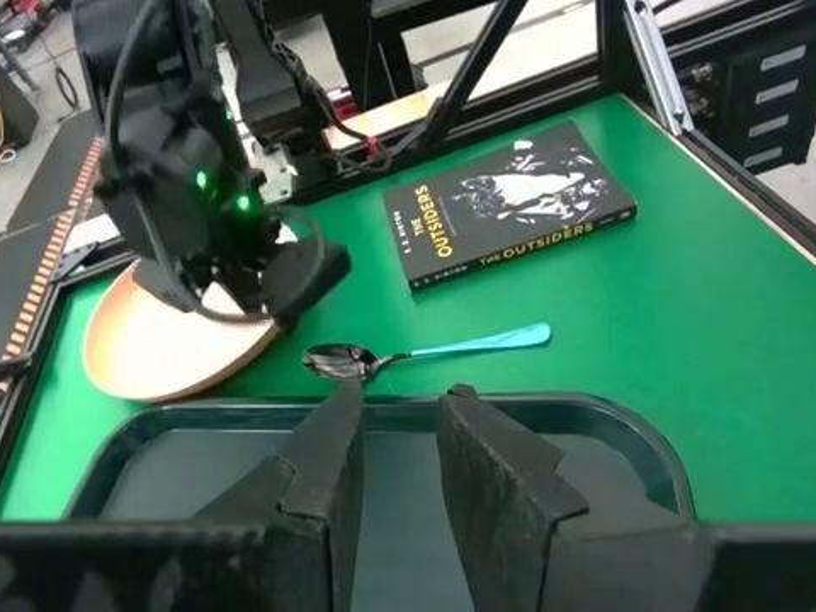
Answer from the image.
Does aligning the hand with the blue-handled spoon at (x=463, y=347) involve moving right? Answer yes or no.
Yes
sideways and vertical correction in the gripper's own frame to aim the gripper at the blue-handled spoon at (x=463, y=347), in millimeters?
Right: 87 millimeters; down: 138 millimeters
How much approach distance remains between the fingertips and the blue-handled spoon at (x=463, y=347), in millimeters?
Approximately 346 millimeters
